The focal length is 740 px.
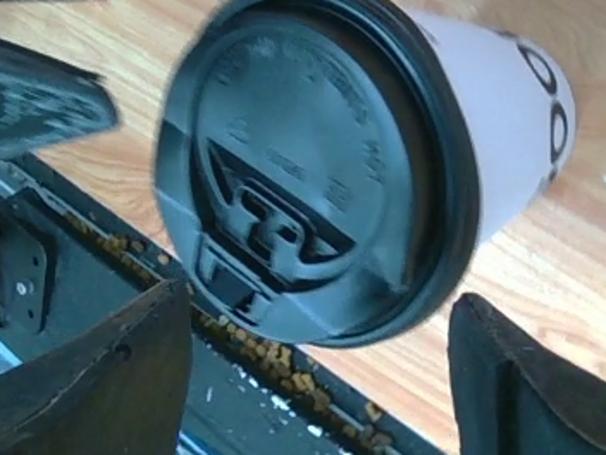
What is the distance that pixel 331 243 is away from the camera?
0.546 ft

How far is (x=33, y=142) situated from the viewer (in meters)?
0.160

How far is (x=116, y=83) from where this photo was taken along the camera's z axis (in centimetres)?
39.3

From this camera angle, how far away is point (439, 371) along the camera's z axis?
11.94 inches

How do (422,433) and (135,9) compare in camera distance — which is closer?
(422,433)

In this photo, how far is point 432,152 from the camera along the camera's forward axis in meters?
0.154

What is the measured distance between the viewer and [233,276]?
18.5 cm

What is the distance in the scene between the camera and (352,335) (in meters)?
0.171

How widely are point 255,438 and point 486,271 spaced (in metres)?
0.171

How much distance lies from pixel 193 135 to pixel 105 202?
25.1 cm

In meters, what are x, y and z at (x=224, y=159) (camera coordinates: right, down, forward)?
(-0.019, -0.017, 0.181)

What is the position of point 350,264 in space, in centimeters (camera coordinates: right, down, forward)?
(1.1, 0.8, 16.4)

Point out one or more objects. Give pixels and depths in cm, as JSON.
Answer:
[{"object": "cup", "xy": [322, 180], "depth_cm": 16.4}]

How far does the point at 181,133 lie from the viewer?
0.613 ft

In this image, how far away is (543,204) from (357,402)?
15.2cm

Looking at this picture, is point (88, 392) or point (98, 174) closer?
point (88, 392)

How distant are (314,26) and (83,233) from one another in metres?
0.337

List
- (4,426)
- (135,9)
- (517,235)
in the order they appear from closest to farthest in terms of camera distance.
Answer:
(4,426)
(517,235)
(135,9)
